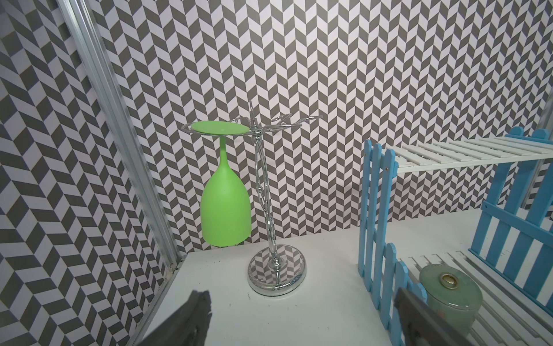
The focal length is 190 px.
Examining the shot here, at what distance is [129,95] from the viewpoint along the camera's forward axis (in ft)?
1.386

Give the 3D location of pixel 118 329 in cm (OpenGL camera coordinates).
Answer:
(-35.0, -26.6, -38.4)

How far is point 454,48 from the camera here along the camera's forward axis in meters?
0.482

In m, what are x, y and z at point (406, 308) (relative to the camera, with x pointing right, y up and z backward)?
(0.046, -0.047, -0.079)

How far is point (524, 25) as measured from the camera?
0.482 meters

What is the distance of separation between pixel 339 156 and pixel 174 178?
0.451 meters

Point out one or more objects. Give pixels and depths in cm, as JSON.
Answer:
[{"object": "small sage green canister", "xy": [449, 287], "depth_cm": 30.1}]

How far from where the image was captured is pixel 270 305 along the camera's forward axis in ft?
1.331

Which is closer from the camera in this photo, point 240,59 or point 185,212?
point 240,59

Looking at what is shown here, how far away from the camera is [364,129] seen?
0.529 meters

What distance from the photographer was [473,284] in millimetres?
306

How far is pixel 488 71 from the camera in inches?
20.17

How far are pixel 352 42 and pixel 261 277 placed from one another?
55.0 centimetres

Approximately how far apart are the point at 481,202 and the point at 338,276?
602 millimetres

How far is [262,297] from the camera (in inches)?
16.60

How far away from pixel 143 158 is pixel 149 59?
0.204 meters

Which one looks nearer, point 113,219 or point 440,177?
point 113,219

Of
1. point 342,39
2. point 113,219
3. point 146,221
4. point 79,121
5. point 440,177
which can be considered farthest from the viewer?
point 440,177
